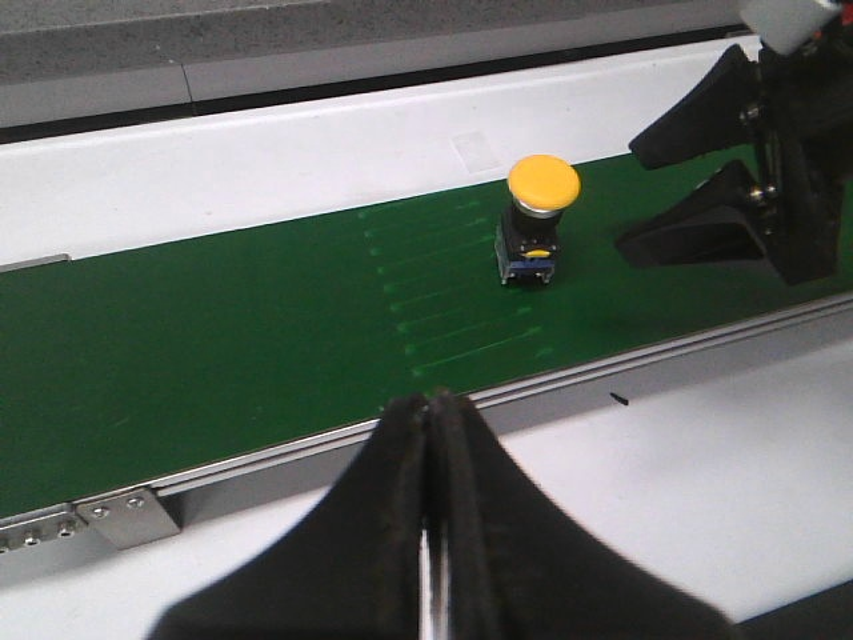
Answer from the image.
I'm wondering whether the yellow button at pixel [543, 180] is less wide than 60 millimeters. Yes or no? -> Yes
